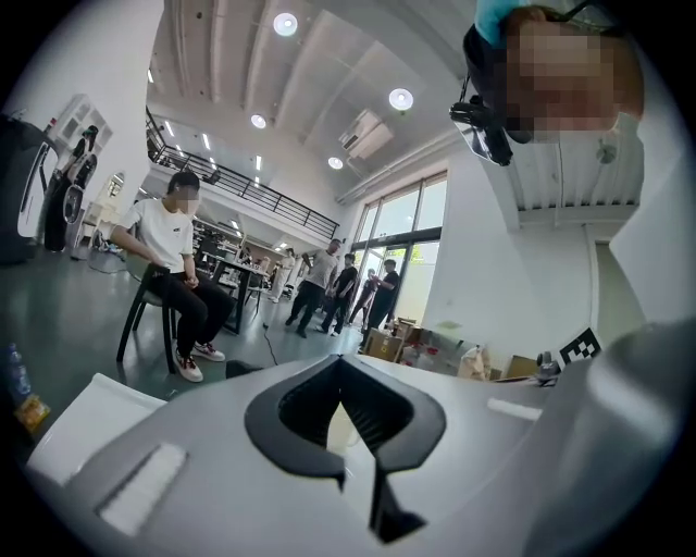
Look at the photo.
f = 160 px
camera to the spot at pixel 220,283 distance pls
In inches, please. 72.5
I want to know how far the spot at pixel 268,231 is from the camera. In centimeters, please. 616.1
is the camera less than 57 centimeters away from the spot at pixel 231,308 no
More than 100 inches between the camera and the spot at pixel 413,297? yes
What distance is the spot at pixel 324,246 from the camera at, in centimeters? 673.3
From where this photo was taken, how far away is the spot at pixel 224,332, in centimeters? 150.9
